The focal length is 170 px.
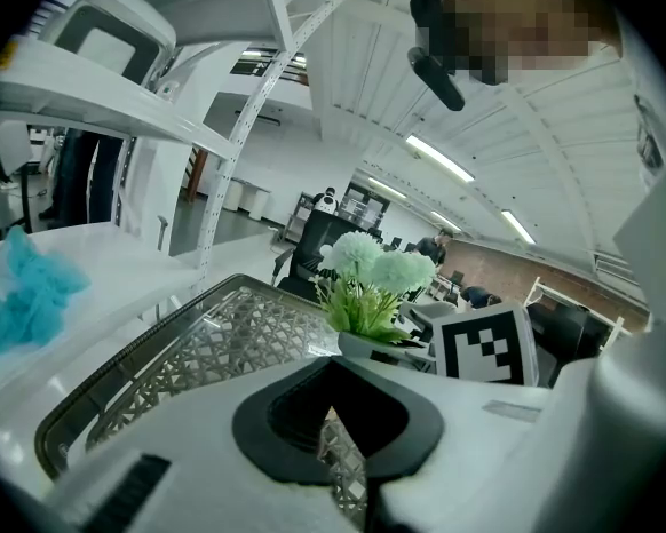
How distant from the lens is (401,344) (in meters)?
0.177

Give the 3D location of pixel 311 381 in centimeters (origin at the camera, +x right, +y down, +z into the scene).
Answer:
(-1.1, 6.0, 7.9)

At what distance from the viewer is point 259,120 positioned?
2.985 metres

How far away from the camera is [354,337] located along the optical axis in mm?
183

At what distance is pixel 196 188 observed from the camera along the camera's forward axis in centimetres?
243.9

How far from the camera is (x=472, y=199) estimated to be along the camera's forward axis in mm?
3114

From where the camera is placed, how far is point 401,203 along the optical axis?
4272mm

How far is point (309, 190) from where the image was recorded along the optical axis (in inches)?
141.15

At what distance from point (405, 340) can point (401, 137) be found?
3.420 m

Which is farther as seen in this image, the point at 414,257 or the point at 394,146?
the point at 394,146

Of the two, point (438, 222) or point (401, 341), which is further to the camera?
point (438, 222)

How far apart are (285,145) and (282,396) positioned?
427.5 centimetres

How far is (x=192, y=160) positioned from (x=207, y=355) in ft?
12.071

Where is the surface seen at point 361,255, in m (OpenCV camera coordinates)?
(0.032, -0.013, 0.199)

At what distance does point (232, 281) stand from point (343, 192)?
374.7 centimetres

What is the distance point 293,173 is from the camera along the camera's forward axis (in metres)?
3.433

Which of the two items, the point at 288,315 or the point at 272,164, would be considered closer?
the point at 288,315

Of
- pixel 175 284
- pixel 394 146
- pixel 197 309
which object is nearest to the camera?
pixel 197 309

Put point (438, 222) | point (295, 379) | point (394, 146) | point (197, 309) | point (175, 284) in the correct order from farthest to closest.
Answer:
point (438, 222) → point (394, 146) → point (175, 284) → point (197, 309) → point (295, 379)

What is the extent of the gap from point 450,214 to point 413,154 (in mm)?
2839

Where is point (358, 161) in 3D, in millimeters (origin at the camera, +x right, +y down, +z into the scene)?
(599, -2381, 3619)

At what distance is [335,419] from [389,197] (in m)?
4.778

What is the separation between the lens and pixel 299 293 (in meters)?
1.044
